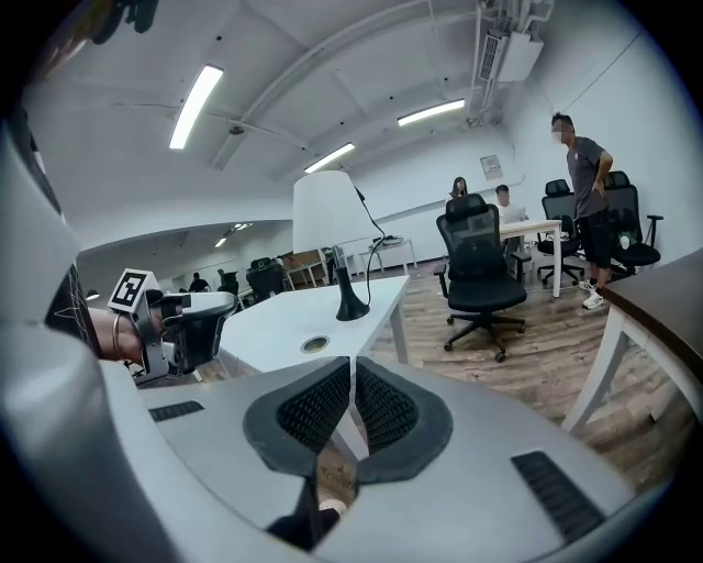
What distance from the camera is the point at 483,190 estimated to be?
296.0 centimetres

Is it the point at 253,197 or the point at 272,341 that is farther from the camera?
the point at 253,197

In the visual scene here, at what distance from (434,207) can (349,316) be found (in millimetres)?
4059

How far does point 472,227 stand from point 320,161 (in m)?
3.204

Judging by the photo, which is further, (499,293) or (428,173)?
(428,173)

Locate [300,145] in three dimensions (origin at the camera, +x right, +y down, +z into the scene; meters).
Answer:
(-1.085, -2.618, 2.757)

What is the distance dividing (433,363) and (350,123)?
13.528 feet

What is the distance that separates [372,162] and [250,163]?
298.5cm

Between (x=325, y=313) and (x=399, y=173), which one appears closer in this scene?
(x=325, y=313)

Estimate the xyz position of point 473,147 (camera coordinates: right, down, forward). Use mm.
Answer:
(2720, -2915, 2731)

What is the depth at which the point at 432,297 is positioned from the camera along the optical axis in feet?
6.900

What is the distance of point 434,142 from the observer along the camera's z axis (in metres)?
3.071

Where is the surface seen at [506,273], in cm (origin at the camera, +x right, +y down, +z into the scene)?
(117.8, -2.0, 102.0)

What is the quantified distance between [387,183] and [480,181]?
2232 mm

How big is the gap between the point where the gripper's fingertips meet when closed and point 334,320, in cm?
34.9

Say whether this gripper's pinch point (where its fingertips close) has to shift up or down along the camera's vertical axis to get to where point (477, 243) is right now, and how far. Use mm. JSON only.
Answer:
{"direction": "up", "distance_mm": 311}

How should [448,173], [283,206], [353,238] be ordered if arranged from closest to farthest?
[353,238] < [448,173] < [283,206]

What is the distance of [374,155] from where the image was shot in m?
3.706

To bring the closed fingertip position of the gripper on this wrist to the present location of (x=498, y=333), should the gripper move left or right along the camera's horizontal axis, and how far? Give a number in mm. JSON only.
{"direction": "right", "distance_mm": 1150}

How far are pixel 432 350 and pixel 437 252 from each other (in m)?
3.206

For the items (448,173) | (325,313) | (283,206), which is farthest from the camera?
(283,206)

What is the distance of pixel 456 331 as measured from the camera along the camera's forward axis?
1.295m

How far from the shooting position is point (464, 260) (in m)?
1.217

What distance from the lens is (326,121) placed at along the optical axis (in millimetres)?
2518

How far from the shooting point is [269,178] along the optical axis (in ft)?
12.437

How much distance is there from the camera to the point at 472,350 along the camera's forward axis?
102.5cm

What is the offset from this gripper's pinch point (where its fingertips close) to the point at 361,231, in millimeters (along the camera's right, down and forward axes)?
(23, -147, 236)
